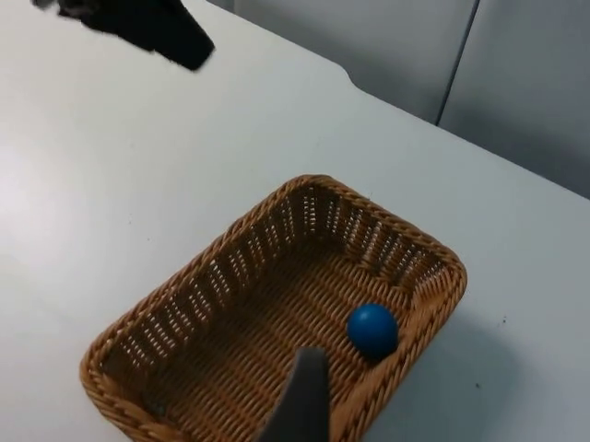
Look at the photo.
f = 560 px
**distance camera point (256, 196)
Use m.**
0.636 m or so.

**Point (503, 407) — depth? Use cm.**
It's 49.1 cm away.

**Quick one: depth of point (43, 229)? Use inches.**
The depth is 22.9 in.

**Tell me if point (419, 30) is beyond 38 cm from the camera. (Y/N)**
Y

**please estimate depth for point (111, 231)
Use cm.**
Somewhere near 58.8 cm.

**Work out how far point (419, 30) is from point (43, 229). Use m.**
approx 0.528 m

